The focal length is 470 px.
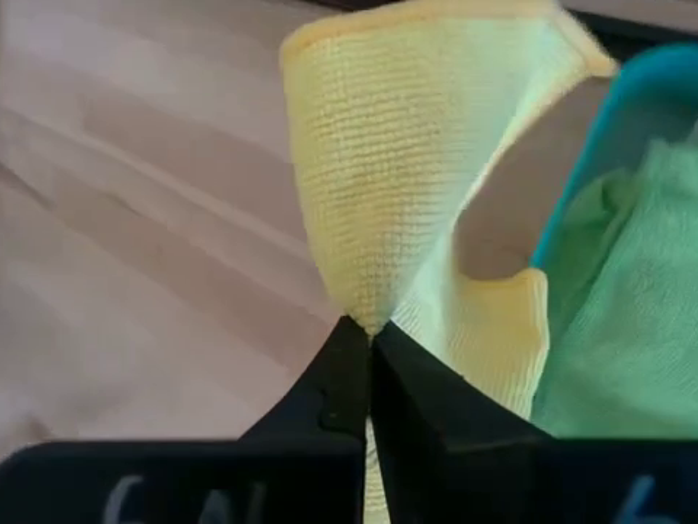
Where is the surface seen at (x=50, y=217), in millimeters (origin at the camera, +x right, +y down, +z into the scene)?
(-302, -45, 464)

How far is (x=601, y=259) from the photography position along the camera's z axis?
0.23 meters

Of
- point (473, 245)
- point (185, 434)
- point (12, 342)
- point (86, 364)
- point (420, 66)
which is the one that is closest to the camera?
point (420, 66)

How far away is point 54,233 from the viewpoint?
463 mm

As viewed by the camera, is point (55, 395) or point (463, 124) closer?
point (463, 124)

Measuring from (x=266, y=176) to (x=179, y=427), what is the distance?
237mm

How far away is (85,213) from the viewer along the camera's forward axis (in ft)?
1.43

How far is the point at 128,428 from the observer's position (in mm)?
444

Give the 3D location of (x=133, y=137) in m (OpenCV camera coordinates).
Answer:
(-0.183, -0.105, 0.392)

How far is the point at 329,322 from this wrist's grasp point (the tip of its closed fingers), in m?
0.22

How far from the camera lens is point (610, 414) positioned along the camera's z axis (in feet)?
0.76

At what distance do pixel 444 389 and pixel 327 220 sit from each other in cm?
4.5

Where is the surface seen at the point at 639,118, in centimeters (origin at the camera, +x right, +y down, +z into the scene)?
(13.6, -6.7, 22.7)

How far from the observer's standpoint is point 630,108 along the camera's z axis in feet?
0.75

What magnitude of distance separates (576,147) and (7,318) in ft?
1.95

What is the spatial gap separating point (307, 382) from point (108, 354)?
44.1cm

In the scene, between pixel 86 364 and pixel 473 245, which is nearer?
pixel 473 245

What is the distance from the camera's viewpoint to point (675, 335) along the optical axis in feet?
0.72

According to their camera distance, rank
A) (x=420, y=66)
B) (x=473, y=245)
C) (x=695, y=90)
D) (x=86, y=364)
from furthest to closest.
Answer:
(x=86, y=364)
(x=473, y=245)
(x=695, y=90)
(x=420, y=66)

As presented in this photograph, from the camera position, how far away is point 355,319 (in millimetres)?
103

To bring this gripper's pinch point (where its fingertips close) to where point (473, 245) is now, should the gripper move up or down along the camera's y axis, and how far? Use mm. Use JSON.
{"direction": "up", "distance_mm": 27}

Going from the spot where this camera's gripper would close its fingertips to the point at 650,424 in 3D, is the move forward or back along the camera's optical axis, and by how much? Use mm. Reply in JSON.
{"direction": "forward", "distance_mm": 116}

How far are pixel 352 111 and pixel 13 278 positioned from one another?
22.07 inches

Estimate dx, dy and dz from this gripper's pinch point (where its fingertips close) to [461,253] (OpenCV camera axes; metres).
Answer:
(0.058, -0.023, 0.165)

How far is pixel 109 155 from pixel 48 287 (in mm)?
174

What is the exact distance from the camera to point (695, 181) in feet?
0.69

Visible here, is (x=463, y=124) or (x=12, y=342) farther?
(x=12, y=342)
